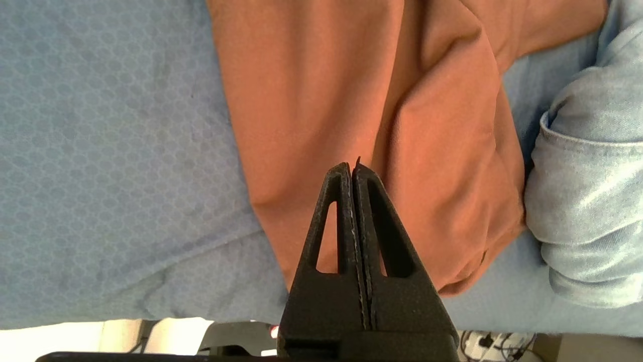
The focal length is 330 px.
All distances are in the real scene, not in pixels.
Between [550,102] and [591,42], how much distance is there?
0.255 feet

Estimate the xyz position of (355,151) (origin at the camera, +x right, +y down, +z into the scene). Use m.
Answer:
(0.022, -0.023, 0.221)

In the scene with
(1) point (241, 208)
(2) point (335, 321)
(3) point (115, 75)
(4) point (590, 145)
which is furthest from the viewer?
(4) point (590, 145)

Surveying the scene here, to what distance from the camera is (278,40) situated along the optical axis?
0.682 feet

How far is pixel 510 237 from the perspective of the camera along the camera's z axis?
34.5cm

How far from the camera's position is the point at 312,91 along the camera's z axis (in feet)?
0.721

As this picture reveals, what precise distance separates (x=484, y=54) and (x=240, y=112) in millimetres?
187

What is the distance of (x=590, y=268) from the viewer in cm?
32.8

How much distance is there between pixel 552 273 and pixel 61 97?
0.490 meters

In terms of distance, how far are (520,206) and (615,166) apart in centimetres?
8.2

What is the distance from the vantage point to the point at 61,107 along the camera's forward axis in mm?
180

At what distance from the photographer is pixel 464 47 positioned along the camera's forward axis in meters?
0.240

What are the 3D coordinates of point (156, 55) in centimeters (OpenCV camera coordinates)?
(-10.0, -7.7, 19.4)

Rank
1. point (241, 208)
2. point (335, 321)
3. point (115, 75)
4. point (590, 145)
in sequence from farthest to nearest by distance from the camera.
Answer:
point (590, 145) → point (241, 208) → point (115, 75) → point (335, 321)

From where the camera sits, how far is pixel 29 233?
0.618ft

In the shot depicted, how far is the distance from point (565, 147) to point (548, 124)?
0.039 m

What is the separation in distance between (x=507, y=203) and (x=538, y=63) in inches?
5.71

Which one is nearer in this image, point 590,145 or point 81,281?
point 81,281

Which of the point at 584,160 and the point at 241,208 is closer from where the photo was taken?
the point at 241,208

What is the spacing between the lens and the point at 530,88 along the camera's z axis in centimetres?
33.0

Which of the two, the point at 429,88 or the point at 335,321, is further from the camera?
the point at 429,88

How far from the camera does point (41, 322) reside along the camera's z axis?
0.209 meters

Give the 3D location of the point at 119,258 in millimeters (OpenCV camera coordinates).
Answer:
(-132, 48, 210)
